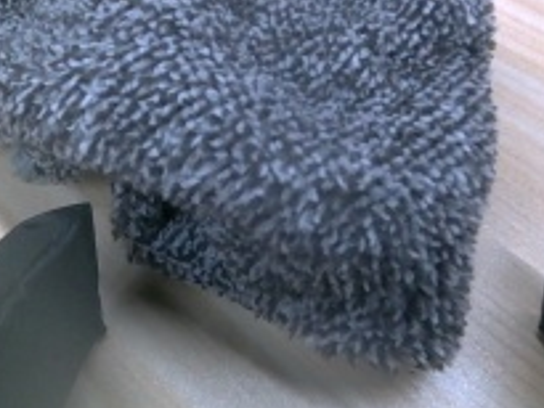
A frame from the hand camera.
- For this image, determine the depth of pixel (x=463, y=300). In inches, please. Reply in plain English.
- The range from the camera to pixel (x=463, y=300) is 3.3 in.
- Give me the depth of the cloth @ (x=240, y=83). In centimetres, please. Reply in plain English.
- Seen from the camera, the cloth @ (x=240, y=83) lies at a depth of 7.7 cm.
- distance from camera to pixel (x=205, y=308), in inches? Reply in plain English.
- From the viewpoint of this photo, pixel (x=205, y=308) is 4.1 in away.
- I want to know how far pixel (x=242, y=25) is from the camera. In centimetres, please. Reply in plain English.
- The distance from the camera to pixel (x=242, y=25) is 8.9 cm.
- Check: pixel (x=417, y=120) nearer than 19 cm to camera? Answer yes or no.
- yes
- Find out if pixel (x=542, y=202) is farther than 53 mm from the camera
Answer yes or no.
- yes
